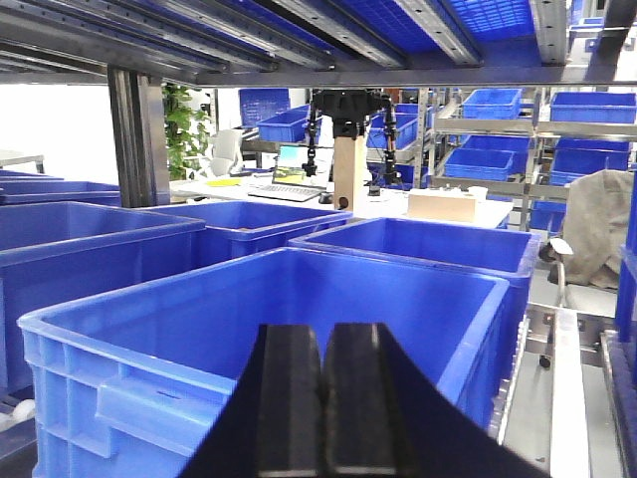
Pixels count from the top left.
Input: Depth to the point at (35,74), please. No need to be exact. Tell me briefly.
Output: I'd say 125 centimeters.
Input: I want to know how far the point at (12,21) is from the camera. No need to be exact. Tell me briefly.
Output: About 74 centimeters from the camera.
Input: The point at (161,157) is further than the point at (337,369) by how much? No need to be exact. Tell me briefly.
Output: 103 centimeters, approximately.
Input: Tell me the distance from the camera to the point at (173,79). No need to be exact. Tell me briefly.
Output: It's roughly 110 centimeters from the lens.
